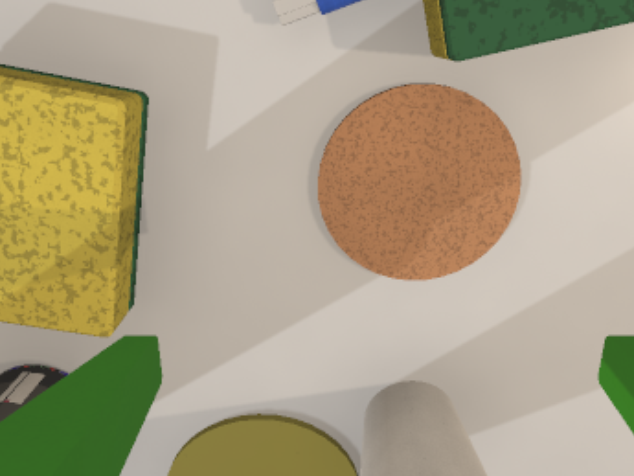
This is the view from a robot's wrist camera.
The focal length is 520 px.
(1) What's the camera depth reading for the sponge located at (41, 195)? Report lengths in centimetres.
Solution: As far as I can tell, the sponge located at (41, 195) is 19.6 cm from the camera.
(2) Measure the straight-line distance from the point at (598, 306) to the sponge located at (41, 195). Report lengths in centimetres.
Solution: Taking depth into account, the point at (598, 306) and the sponge located at (41, 195) are 23.9 cm apart.
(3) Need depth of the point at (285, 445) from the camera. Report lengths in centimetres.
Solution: The point at (285, 445) sits 26.6 cm from the camera.
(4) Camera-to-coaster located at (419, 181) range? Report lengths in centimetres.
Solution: The coaster located at (419, 181) appears at a camera distance of 21.2 cm.
